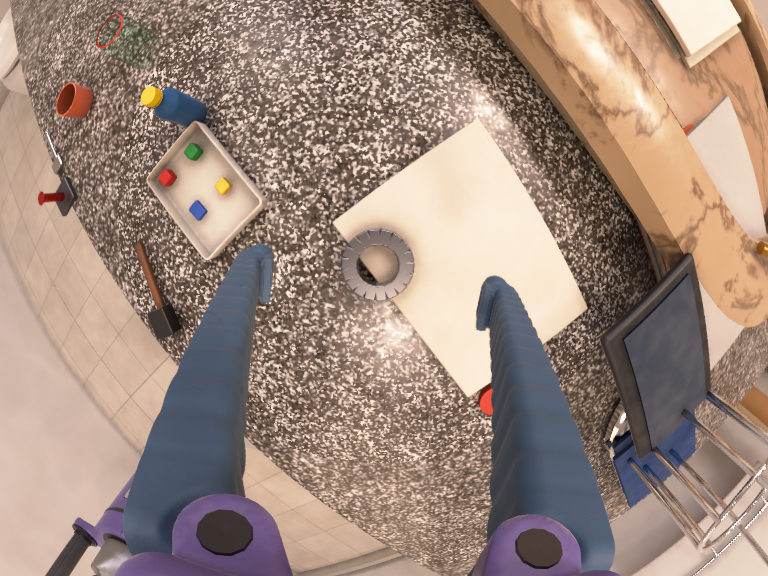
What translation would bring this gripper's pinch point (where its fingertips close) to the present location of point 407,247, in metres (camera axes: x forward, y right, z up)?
(0.140, 0.038, 0.051)

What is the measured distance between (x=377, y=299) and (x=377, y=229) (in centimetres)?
9.7

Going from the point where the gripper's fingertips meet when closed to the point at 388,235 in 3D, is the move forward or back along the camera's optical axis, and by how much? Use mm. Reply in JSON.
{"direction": "forward", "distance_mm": 135}

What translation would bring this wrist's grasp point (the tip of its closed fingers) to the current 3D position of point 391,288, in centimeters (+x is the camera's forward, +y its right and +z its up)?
(15.4, 1.7, -0.5)

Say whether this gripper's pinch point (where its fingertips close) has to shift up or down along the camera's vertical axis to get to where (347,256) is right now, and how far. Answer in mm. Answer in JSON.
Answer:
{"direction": "up", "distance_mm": 39}

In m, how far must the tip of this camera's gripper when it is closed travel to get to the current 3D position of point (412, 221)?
0.183

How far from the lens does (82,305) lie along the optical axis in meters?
1.382

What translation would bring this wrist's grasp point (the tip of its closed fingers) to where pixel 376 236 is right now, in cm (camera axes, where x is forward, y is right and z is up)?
(13.5, -0.3, 6.5)

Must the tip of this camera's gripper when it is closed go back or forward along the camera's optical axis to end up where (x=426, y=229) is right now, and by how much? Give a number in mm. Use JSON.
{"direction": "forward", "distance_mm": 156}

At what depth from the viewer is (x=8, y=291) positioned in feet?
3.942

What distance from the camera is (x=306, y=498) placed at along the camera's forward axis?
5.609 ft

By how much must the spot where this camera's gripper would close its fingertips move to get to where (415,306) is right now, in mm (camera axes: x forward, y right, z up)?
(184, 53, -31)

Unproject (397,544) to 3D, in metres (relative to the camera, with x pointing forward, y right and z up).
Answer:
(0.664, 0.034, -0.650)

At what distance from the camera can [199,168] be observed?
17.27 inches

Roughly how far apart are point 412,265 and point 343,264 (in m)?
0.094

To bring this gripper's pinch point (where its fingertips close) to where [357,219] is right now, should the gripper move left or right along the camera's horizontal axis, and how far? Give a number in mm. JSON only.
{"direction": "left", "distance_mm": 30}

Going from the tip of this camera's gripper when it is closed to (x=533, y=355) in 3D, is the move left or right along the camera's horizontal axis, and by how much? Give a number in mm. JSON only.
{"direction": "right", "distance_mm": 75}

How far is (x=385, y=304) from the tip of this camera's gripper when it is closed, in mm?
201

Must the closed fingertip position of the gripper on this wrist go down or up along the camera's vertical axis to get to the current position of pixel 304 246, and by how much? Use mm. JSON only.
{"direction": "up", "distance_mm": 58}

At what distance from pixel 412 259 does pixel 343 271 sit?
95 mm
